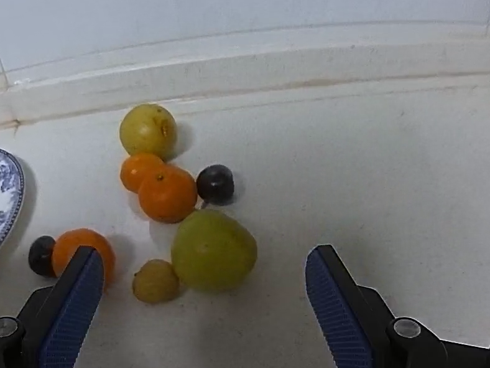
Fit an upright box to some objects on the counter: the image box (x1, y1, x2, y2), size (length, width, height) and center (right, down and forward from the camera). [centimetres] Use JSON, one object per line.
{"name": "green round fruit", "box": [170, 209, 257, 292], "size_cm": [4.1, 3.4, 4.7], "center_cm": [-1.6, 4.7, 21.1]}
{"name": "green round fruit", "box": [132, 259, 180, 304], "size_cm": [2.5, 1.9, 2.4], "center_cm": [-4.9, 6.2, 21.6]}

